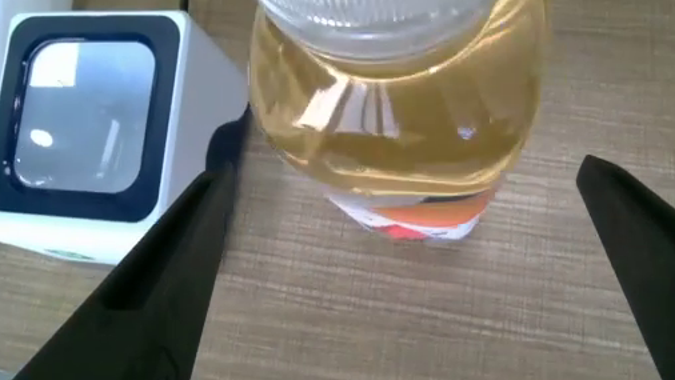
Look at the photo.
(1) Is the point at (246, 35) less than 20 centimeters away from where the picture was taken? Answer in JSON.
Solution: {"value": false}
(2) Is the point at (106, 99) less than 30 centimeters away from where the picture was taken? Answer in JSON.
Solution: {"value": true}
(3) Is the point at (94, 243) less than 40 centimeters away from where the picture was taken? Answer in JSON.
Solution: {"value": true}
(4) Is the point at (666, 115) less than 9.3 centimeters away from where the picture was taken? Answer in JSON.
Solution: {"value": false}
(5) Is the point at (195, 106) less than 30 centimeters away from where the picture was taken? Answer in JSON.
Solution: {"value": true}
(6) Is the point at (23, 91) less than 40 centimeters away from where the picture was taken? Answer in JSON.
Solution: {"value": true}
